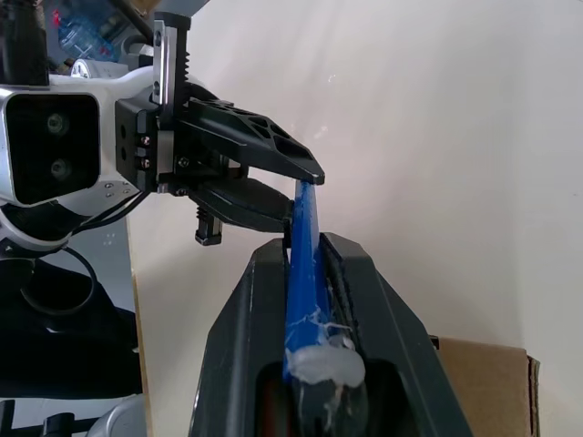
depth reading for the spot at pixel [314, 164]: 0.13m
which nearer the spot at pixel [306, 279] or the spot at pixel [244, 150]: The spot at pixel [306, 279]
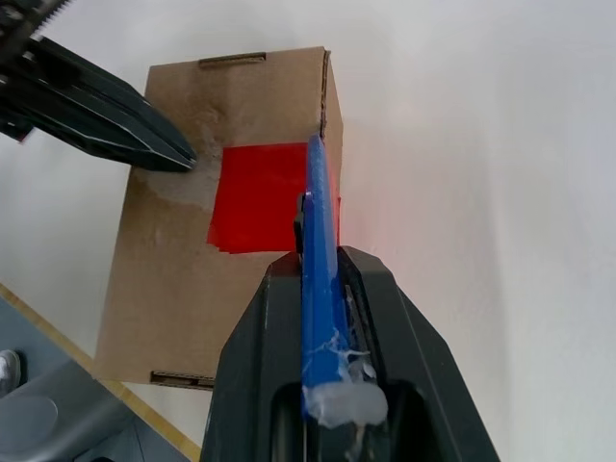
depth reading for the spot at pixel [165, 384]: 0.13m
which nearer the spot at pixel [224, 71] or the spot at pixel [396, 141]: The spot at pixel [224, 71]
